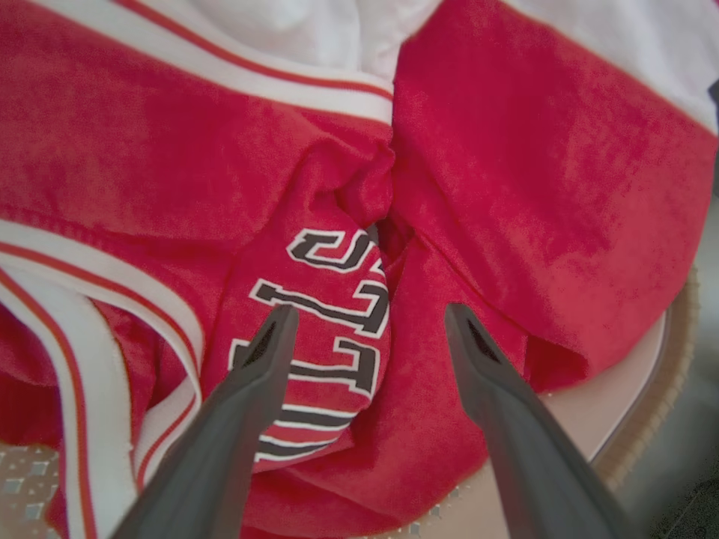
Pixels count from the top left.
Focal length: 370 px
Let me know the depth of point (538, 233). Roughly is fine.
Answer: 15 cm
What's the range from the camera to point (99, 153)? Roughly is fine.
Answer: 13 cm
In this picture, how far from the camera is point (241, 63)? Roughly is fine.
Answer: 14 cm
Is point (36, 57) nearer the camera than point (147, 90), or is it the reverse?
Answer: Point (36, 57)
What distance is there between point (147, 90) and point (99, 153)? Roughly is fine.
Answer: 3 cm
